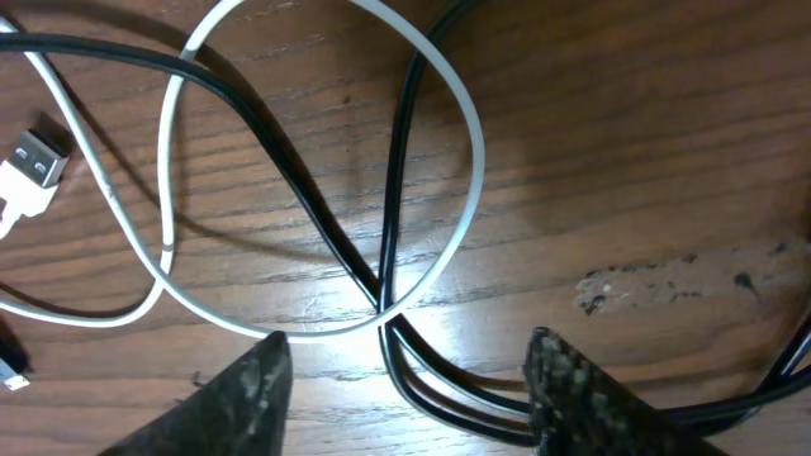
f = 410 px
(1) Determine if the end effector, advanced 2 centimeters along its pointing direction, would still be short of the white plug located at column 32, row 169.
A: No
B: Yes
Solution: B
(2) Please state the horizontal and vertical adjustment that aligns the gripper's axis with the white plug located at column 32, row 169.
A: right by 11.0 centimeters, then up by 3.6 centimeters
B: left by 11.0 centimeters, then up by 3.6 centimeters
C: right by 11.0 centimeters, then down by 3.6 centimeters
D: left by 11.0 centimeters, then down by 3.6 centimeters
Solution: B
